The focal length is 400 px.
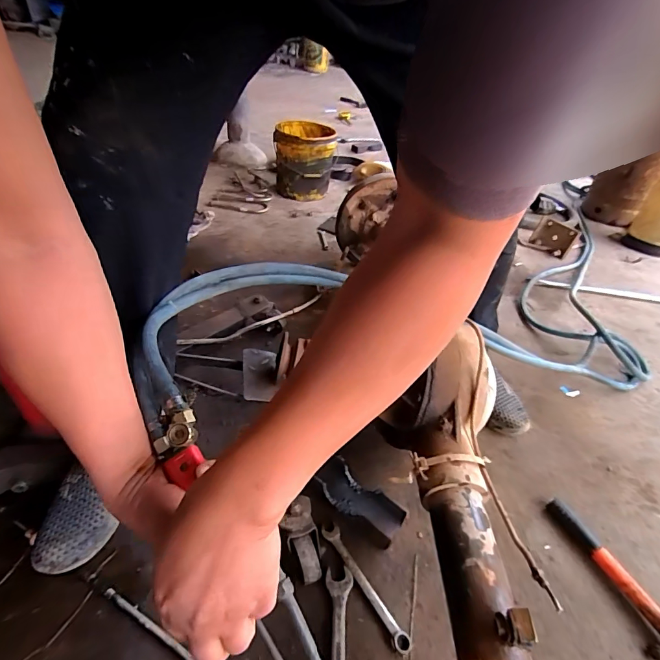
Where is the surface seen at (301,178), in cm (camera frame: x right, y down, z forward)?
(-11.6, -60.8, 160.1)

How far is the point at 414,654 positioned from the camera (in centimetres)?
55.6

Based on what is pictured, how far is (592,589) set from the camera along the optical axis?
0.633m

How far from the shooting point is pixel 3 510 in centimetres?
63.6

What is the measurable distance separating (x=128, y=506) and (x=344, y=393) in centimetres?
24.2

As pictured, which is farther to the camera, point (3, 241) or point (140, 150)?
point (140, 150)

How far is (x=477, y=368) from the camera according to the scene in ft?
2.052

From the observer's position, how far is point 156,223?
496 millimetres

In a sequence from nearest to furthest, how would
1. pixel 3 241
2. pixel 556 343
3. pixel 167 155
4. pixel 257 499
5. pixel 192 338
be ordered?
pixel 257 499
pixel 3 241
pixel 167 155
pixel 192 338
pixel 556 343

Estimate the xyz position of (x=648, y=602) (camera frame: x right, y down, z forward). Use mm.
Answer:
(479, 410, 600)

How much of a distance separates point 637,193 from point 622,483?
1.385 m

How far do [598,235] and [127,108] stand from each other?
1.852 m

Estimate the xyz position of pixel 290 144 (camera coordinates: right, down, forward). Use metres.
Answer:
(-0.155, -0.724, 1.553)

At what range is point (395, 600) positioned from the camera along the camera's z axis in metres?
0.603

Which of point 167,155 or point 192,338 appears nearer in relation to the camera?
point 167,155

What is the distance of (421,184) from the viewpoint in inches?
9.71

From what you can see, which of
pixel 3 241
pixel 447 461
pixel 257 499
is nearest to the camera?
pixel 257 499

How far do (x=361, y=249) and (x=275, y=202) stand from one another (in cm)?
54.4

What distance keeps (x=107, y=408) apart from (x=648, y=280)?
71.43 inches

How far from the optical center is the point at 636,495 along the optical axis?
29.91 inches

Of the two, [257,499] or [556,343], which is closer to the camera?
[257,499]

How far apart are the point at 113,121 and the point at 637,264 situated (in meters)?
1.831

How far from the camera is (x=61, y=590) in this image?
1.833 ft
